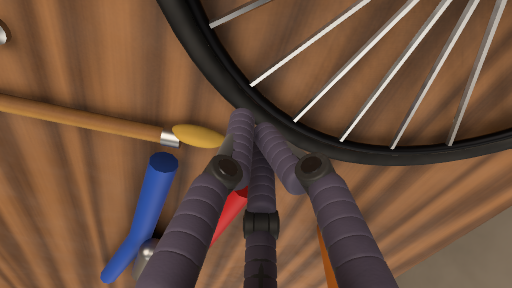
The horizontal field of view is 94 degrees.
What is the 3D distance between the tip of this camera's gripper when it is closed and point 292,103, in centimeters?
10.1

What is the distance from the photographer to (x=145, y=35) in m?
0.18

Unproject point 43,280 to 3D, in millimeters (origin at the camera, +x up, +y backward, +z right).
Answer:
(-281, -493, -437)

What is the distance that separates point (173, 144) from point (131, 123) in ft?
0.14

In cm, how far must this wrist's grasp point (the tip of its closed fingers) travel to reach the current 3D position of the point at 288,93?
9.8

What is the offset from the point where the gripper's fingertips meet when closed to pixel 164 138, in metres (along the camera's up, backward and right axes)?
(0.003, -0.096, -0.090)

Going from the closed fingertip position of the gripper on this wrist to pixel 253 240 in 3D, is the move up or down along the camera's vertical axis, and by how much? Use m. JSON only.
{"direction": "down", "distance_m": 0.044}

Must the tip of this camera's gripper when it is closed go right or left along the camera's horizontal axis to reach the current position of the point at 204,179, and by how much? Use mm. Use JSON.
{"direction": "left", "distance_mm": 21}

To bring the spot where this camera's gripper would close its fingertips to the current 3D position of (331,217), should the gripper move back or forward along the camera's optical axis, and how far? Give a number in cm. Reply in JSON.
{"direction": "back", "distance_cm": 5.8}

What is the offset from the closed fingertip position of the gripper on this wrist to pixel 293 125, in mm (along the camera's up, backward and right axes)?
(14, -85, 30)

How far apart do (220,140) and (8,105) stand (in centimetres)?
18.6

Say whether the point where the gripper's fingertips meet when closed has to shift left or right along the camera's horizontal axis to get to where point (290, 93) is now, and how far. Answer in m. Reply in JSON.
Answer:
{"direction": "right", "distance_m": 0.027}

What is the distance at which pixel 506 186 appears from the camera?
287 mm

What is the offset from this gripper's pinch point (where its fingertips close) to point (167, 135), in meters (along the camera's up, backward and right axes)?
(0.006, -0.097, -0.087)

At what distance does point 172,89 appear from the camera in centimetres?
21.3

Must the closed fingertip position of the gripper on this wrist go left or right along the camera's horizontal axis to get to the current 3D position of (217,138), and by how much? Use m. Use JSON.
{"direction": "left", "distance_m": 0.040}

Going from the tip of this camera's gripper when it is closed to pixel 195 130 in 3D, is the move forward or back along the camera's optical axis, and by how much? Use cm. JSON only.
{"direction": "forward", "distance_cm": 9.6}

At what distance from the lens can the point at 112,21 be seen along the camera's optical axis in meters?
0.18

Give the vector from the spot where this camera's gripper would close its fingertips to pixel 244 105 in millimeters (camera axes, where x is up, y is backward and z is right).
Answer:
(30, -72, -13)
